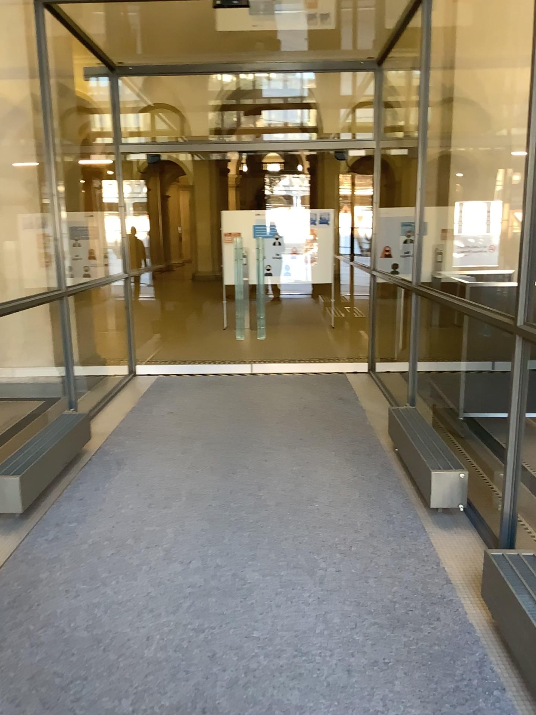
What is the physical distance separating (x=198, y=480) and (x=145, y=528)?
0.66 meters

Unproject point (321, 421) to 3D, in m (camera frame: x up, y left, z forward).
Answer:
(-0.60, -0.45, 4.89)

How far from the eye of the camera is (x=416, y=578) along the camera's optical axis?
8.77 feet

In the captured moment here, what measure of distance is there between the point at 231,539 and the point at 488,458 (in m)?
1.50

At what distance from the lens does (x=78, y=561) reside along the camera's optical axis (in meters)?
2.86

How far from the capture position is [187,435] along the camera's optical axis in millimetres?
4590

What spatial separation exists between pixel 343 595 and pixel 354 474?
1.32m

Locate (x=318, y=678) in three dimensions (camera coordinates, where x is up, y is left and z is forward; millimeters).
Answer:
(-1166, -182, 2098)

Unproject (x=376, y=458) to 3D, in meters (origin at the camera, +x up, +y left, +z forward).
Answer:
(-0.75, -0.77, 4.12)

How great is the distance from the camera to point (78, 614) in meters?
2.46

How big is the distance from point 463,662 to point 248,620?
833 mm

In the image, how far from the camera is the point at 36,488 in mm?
3420

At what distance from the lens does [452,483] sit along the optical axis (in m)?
3.17

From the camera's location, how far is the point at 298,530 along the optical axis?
3.13m

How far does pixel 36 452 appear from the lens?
358cm

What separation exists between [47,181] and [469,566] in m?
3.88

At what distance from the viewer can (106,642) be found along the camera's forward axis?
230 centimetres

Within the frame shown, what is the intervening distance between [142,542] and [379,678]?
1.41m
